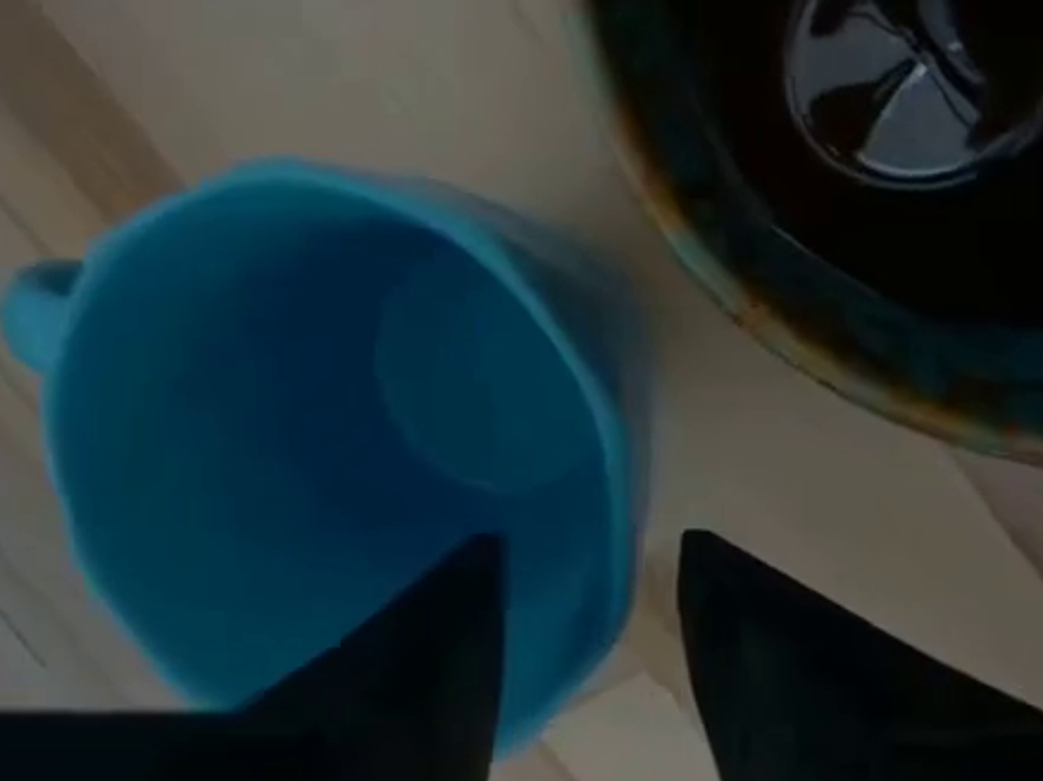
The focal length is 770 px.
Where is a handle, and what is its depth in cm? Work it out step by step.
Position in the image: (36, 298)
Edges: (22, 360), (46, 261)
Apparent size = √((46 - 22)² + (360 - 261)²) = 102 px
Physical size ≈ 1.7 cm
Depth = focal length × physical size / apparent size = 770 × 1.7 / 102 = 12.8 cm
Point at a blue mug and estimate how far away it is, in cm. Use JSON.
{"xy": [332, 348], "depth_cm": 17.0}
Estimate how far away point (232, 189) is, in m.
0.096
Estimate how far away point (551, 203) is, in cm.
18.1
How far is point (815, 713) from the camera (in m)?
0.067
